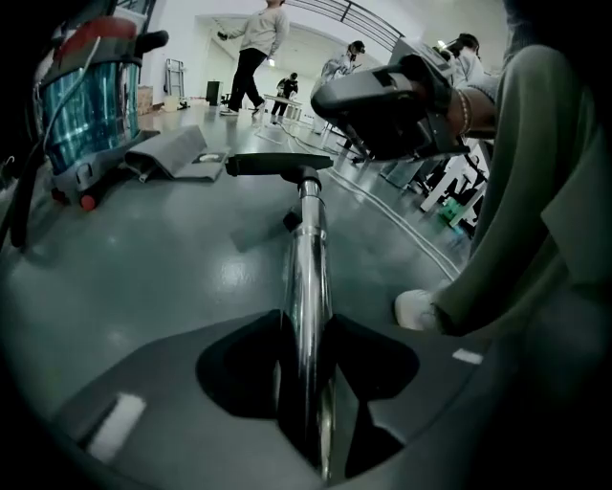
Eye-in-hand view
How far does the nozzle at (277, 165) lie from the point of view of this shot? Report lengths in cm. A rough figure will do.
25 cm
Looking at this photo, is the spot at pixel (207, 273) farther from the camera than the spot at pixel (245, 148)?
no
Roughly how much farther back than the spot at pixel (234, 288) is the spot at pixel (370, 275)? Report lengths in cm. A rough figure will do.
10 cm
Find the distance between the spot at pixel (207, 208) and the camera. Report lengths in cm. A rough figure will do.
26 cm
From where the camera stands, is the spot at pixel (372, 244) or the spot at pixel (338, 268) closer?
the spot at pixel (338, 268)
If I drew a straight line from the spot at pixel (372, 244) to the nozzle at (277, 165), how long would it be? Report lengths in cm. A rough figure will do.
29 cm
